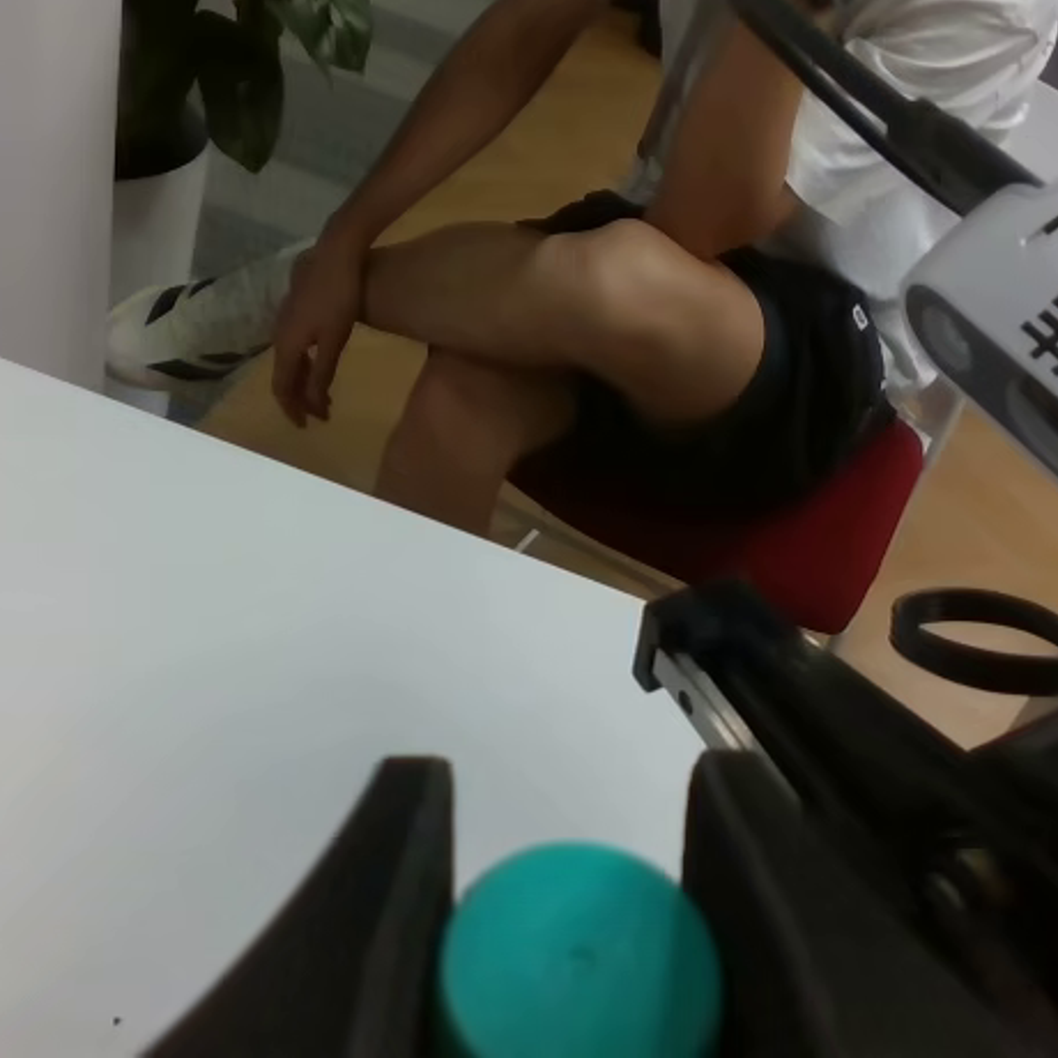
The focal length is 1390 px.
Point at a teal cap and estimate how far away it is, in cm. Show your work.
Position in the image: (576, 967)
Endpoints: (442, 949), (714, 949)
Apparent span = 714 − 442 = 272 px
True span ≈ 2.0 cm
Depth = focal length × true span ÷ apparent span = 1390 × 2.0 ÷ 272 = 10.2 cm
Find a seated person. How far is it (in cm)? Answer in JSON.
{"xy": [702, 302], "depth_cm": 100.3}
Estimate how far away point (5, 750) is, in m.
0.49
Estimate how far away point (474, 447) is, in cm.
115.4
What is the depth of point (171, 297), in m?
1.27
